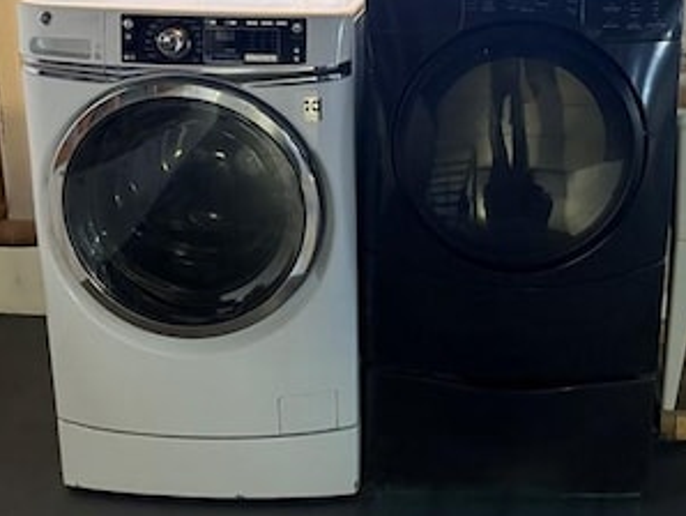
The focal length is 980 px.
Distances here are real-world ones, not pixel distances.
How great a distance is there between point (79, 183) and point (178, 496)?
28.8 inches

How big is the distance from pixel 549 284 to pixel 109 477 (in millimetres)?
1053

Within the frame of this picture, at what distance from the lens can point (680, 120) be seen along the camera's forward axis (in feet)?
6.81

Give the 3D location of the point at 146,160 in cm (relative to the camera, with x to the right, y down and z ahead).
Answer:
(-40, -20, 205)

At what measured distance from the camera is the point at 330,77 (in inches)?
74.2

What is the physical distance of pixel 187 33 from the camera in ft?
6.14

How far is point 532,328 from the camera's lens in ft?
6.77

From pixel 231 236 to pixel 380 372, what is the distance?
0.44 metres

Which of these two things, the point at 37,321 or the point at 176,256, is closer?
the point at 176,256

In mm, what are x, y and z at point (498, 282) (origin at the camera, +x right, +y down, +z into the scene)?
(325, 50, 2040)

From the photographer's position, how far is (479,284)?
205cm

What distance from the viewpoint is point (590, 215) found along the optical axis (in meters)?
1.98

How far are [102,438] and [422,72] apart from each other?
1.06m

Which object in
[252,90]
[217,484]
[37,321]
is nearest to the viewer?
[252,90]

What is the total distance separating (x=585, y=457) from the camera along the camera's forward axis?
2.16m

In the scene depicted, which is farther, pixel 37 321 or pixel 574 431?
pixel 37 321

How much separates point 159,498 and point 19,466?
366 millimetres

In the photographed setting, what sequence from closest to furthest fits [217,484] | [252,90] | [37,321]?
[252,90] → [217,484] → [37,321]

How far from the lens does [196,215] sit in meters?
2.07

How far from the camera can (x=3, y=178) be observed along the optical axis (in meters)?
2.78

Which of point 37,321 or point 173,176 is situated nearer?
point 173,176

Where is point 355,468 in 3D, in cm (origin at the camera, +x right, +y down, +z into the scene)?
(3, 46, 224)

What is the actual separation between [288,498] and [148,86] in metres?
0.96
